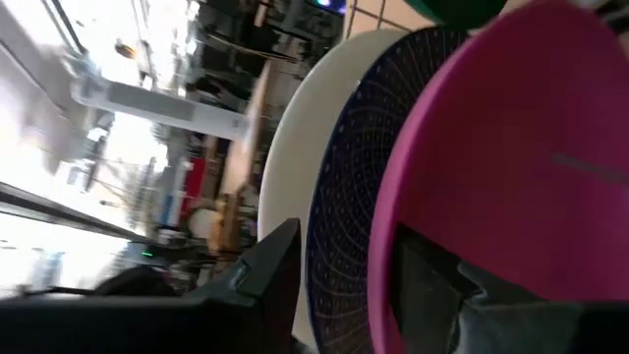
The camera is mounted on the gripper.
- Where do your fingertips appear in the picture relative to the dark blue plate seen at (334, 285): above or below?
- above
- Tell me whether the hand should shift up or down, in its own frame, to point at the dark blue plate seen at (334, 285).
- down
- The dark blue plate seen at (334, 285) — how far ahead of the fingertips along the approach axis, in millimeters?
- roughly 11mm
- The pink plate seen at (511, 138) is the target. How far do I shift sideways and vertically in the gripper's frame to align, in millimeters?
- 74mm right; 23mm up
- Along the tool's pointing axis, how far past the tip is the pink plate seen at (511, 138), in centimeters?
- roughly 3.7cm
